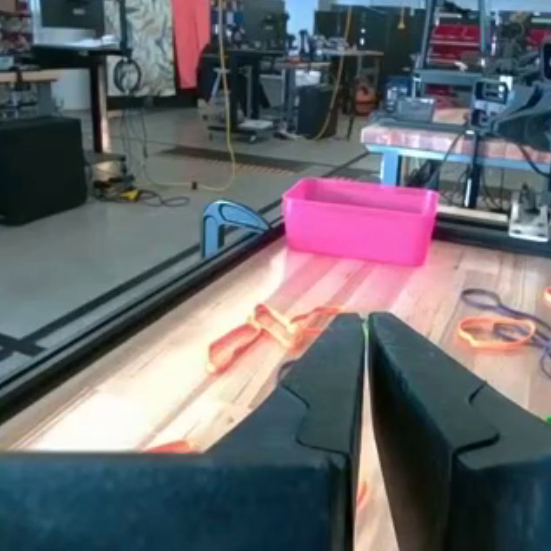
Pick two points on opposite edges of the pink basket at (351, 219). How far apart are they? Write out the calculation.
Real size ≈ 17.5 cm
Edges: (283, 212), (432, 229)
Size in pixels = √((432 - 283)² + (229 - 212)²) = 150 px
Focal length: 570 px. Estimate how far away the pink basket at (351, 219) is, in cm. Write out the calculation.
Distance from the camera = focal length · real size / size in pixels = 570 · 17.5 / 150 = 66.5 cm
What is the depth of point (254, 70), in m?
5.28
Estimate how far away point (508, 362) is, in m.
0.47
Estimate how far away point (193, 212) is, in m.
3.76
